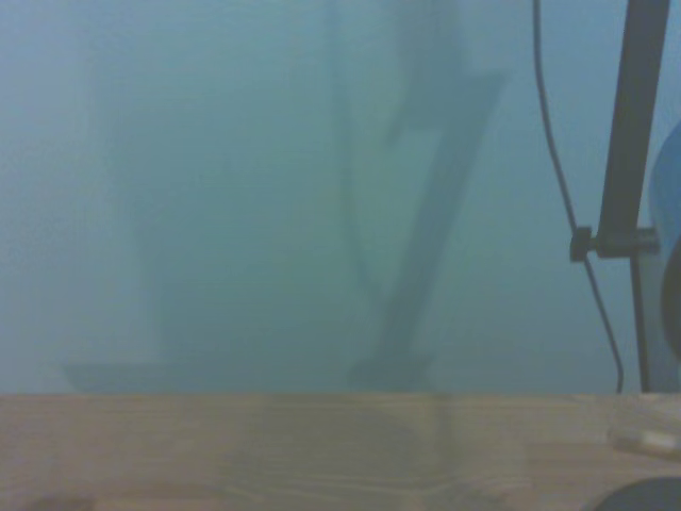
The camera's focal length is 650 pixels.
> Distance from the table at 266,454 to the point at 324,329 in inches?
16.9 in
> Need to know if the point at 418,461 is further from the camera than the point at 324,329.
nope
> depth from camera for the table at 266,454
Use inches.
17.2 in
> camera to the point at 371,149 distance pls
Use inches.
27.7 in
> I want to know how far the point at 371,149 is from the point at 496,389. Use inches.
16.5 in
